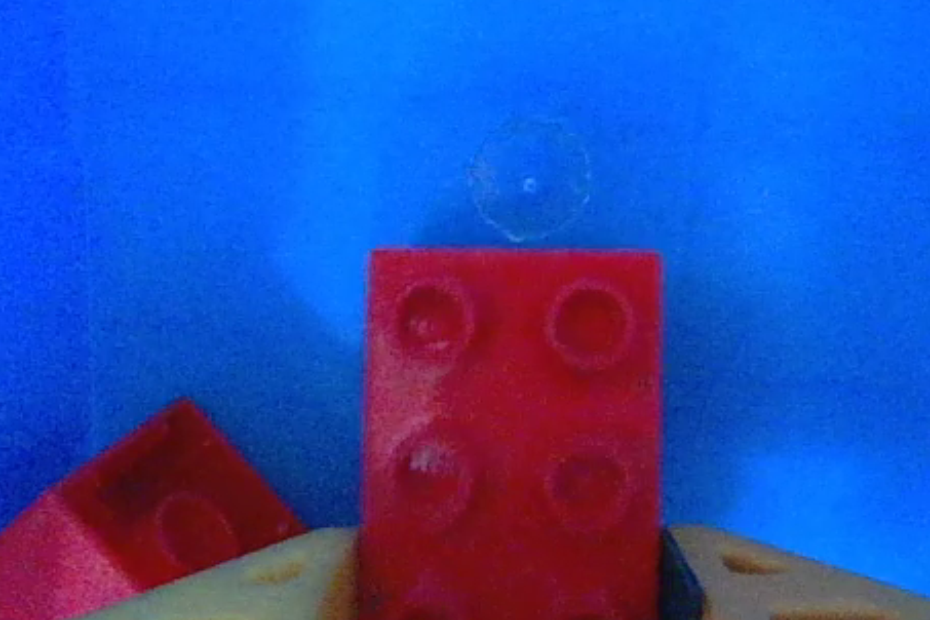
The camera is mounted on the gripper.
<question>Checking: how far is the red oblong brick at <508, 479> from my camera right now?</question>
<answer>~0.085 metres</answer>
<question>Compute the x-y correction (end-effector frame, no approach) needed to point the gripper at the red oblong brick at <508, 479>.</question>
<answer>0.000 metres to the left / 0.015 metres up</answer>
